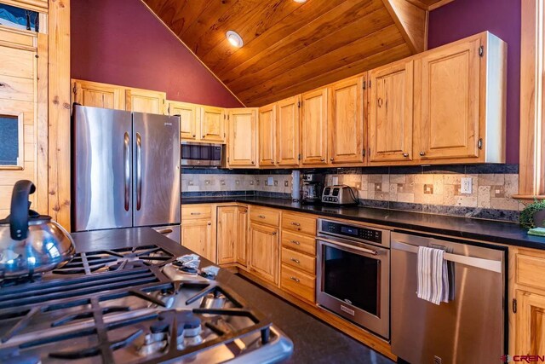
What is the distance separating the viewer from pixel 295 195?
3.72 metres

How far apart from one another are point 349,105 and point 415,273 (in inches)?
60.6

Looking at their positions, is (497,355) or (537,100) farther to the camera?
(537,100)

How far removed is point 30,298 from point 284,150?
310cm

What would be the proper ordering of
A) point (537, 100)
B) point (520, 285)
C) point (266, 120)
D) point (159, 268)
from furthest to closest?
point (266, 120)
point (537, 100)
point (520, 285)
point (159, 268)

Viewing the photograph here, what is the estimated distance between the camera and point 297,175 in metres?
3.70

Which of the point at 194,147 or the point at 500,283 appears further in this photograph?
the point at 194,147

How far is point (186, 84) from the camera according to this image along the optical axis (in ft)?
13.9

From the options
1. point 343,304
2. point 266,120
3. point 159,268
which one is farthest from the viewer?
point 266,120

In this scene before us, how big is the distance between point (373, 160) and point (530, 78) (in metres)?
1.13

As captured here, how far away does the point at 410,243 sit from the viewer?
79.0 inches

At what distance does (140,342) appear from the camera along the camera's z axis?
523 mm

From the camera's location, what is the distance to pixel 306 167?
3.36 metres

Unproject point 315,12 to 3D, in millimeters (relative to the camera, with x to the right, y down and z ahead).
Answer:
(378, -1489, 2746)

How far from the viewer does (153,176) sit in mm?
2984

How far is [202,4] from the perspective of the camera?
3342 millimetres

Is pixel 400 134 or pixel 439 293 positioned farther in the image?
pixel 400 134

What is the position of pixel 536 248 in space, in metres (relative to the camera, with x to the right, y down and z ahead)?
(1.23, 0.31, 1.46)

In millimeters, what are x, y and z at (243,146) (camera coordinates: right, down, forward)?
(-390, -475, 4148)

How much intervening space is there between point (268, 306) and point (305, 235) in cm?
225

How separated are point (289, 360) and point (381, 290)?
1.90 m

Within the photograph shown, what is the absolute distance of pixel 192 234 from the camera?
145 inches

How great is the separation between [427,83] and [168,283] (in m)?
2.23
